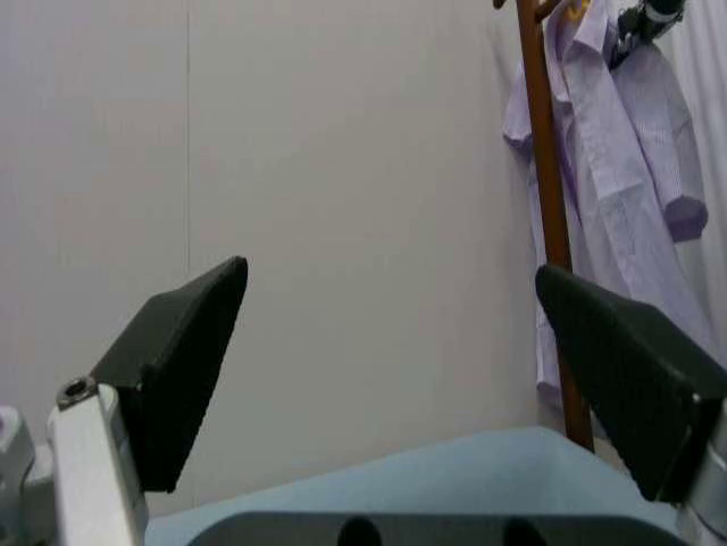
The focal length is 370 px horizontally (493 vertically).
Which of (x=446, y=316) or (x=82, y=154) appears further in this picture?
(x=446, y=316)

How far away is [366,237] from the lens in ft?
2.182

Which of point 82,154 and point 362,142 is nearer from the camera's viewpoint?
point 82,154

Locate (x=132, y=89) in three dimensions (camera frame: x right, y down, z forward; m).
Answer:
(-0.321, -0.195, 0.515)

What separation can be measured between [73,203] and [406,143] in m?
0.543

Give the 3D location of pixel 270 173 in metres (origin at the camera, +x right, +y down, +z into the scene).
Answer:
(-0.145, -0.122, 0.599)

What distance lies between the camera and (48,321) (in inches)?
17.17

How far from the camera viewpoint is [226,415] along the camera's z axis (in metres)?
0.521

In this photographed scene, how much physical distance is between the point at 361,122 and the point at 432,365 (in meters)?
0.367

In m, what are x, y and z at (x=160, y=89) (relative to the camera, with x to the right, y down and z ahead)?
(-0.290, -0.201, 0.533)

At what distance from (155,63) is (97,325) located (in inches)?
11.45

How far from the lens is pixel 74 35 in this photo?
0.490 m

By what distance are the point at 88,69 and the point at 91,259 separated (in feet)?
0.640

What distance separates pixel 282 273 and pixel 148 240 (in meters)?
0.189

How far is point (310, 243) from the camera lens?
61.5cm

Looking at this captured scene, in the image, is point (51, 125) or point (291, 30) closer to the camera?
point (51, 125)

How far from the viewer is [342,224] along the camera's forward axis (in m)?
0.647

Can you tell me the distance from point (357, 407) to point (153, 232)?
367 millimetres

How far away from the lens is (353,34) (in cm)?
70.2

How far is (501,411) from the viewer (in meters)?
0.752

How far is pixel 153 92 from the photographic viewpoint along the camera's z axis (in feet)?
1.733
